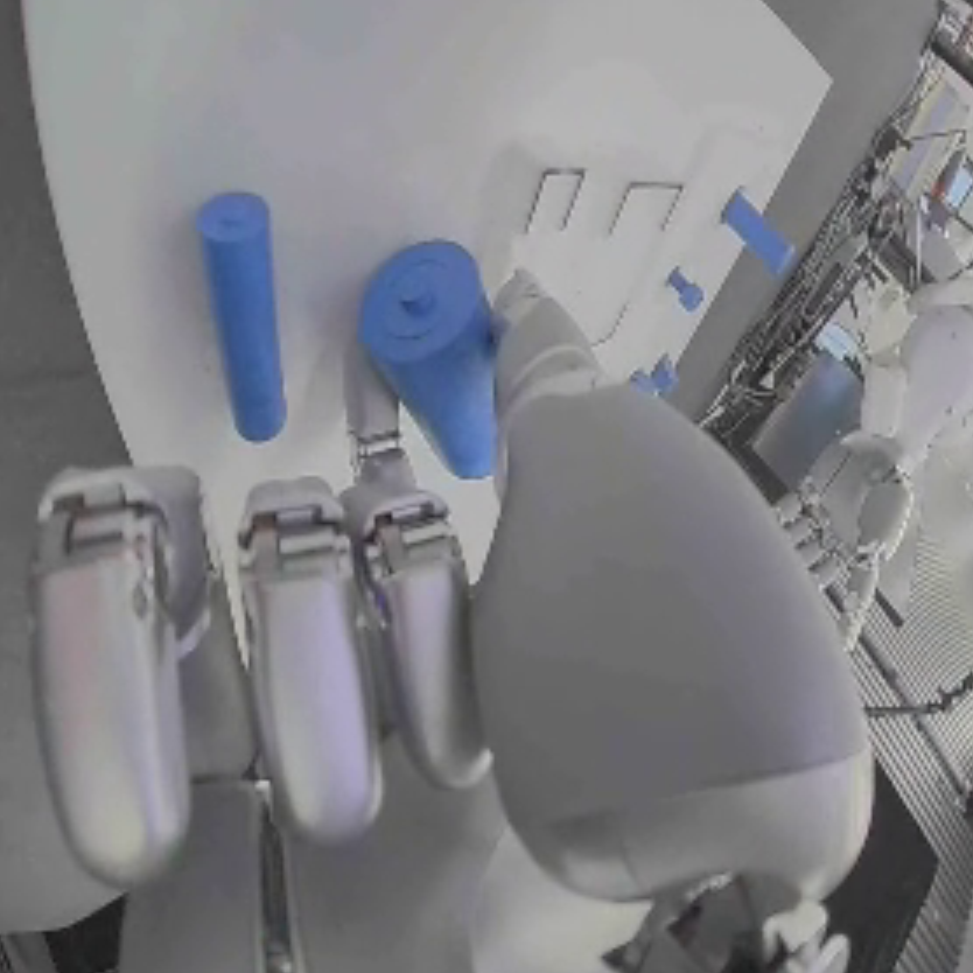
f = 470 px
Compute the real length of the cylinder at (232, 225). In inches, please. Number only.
1.9
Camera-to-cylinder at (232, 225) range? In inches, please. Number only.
3.0
